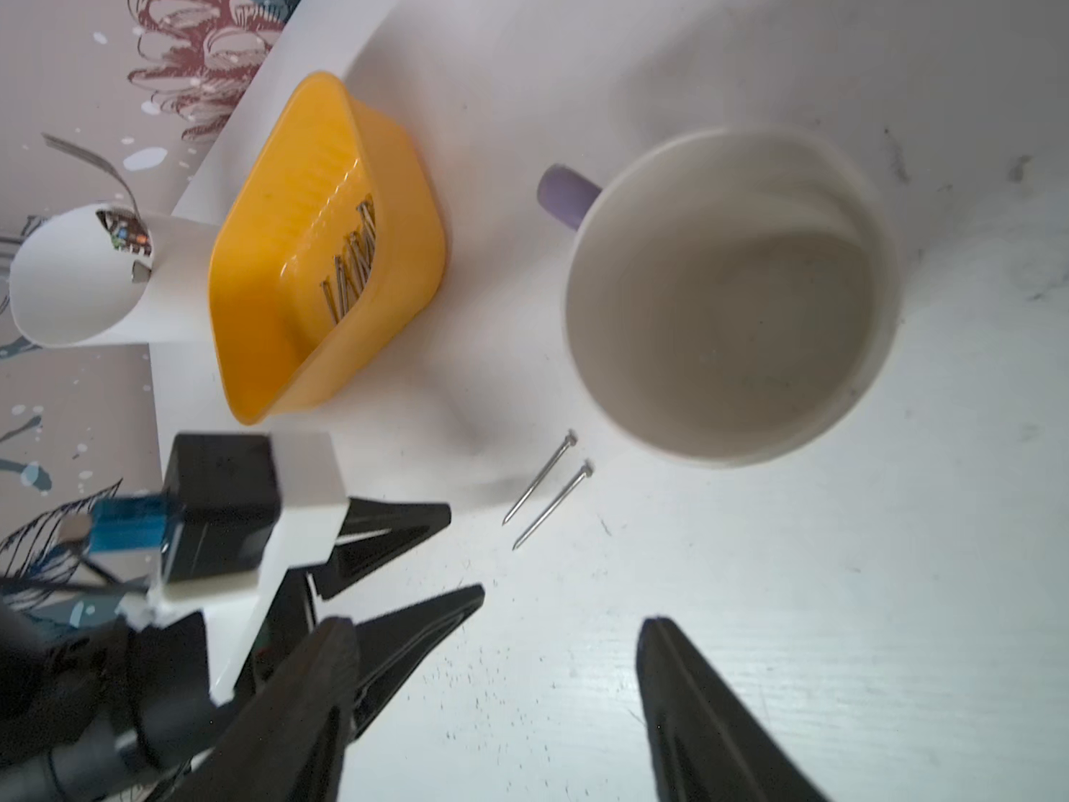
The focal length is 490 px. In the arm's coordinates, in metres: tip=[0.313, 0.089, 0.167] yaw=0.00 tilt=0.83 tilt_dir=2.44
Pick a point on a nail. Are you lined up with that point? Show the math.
Nail: pixel (586, 470)
Going straight down, the gripper lands at: (726, 498)
Gap right in the picture ~ -0.069 m
Gap up in the picture ~ 0.004 m
Picture right, in the arm's axes = (cos(yaw), sin(yaw)) = (cos(0.00), sin(0.00)) = (1.000, 0.000)
Picture up, in the arm's axes = (-sin(yaw), cos(yaw)) = (0.000, 1.000)
Move = gap right * picture right + gap up * picture up = -0.069 * (1.000, 0.000) + 0.004 * (0.000, 1.000) = (-0.069, 0.004) m
Target = tip + move = (0.313, 0.089) + (-0.069, 0.004) = (0.244, 0.093) m
Distance to move = sqrt((-0.069)**2 + 0.004**2) = 0.069 m
Lined up (within 0.02 m)? 0.069 >= 0.02, so no
